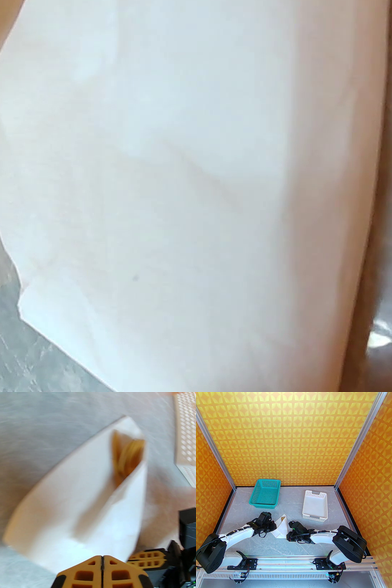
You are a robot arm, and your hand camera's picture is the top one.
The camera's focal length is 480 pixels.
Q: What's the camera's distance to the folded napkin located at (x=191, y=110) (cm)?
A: Maybe 8.7 centimeters.
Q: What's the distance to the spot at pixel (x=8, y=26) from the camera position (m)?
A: That's 0.154 meters.
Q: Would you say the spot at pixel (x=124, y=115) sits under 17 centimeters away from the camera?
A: yes
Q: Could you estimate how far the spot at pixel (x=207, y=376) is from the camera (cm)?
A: Around 9.1 centimeters.
